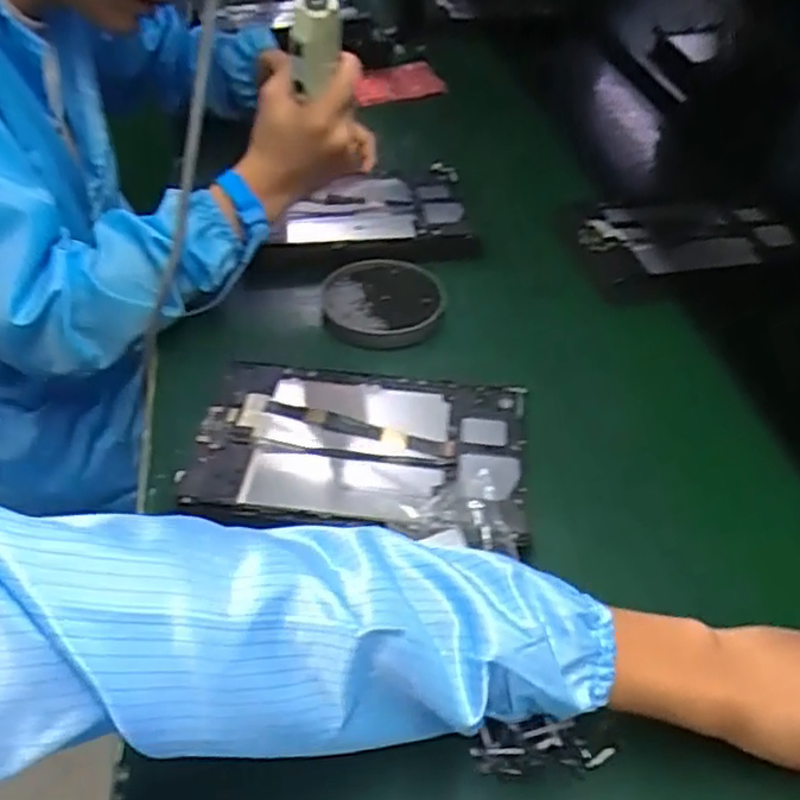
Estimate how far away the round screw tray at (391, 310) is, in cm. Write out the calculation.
Opposite edges: (320, 301), (446, 301)
True span ≈ 12.2 cm
Apparent span = 446 − 320 = 126 px
Focal length ≈ 740 px
Depth = focal length × true span / apparent span = 740 × 12.2 / 126 = 71.7 cm
